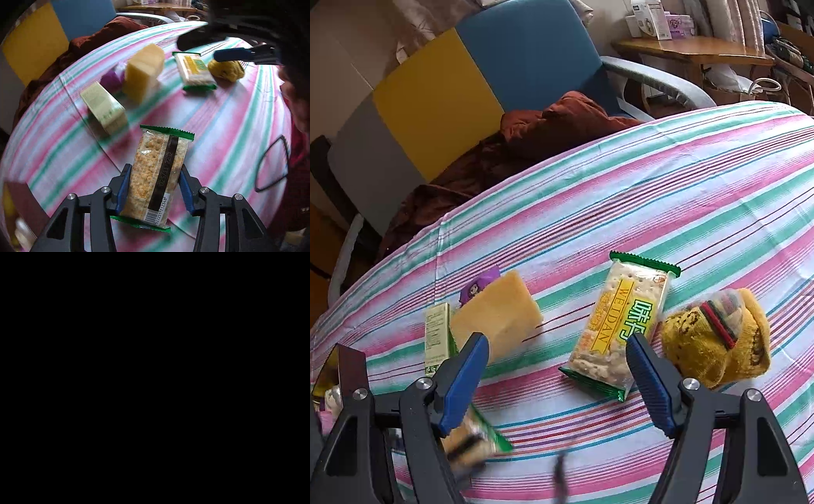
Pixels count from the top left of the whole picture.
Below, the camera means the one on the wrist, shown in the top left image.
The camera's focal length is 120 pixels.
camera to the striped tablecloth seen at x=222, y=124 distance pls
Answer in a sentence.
The camera is 14.9 centimetres from the striped tablecloth seen at x=222, y=124.
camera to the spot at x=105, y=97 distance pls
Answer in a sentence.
The camera is 12.7 centimetres from the spot at x=105, y=97.
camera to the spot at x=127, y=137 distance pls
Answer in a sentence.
The camera is 14.1 centimetres from the spot at x=127, y=137.
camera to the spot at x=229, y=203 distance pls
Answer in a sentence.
The camera is 6.3 centimetres from the spot at x=229, y=203.
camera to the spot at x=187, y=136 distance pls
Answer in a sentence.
The camera is 12.4 centimetres from the spot at x=187, y=136.
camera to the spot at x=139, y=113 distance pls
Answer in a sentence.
The camera is 15.3 centimetres from the spot at x=139, y=113.
